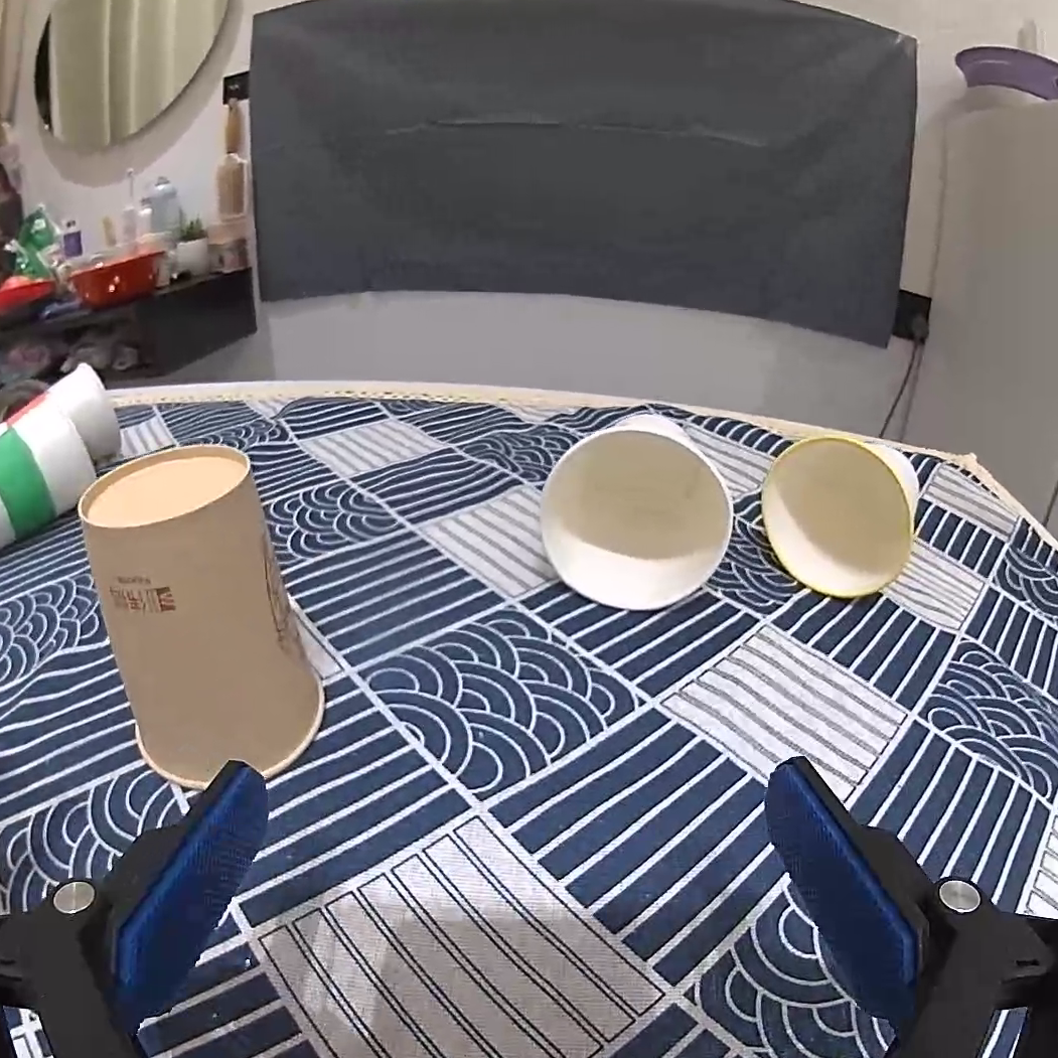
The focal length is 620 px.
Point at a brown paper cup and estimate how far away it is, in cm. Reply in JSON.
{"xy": [210, 655], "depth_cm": 15.0}
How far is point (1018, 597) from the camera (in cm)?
26.3
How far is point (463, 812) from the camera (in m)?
0.17
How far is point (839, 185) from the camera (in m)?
0.75
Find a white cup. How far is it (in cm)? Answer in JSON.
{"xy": [636, 515], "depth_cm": 25.3}
